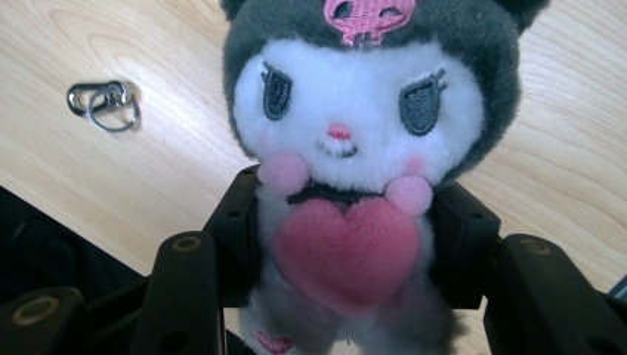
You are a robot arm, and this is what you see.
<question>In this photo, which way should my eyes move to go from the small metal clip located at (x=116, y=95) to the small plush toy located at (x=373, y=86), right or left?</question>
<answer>right</answer>
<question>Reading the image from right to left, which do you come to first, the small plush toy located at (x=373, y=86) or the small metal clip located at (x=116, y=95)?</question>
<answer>the small plush toy</answer>
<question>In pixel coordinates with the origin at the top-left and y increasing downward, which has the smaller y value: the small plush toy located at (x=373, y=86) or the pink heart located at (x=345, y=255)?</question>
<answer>the small plush toy</answer>
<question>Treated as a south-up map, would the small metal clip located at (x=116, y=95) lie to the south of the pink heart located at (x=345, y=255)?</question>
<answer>yes</answer>
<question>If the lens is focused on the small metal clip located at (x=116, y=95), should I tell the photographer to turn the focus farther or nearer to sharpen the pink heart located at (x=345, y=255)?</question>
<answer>nearer</answer>
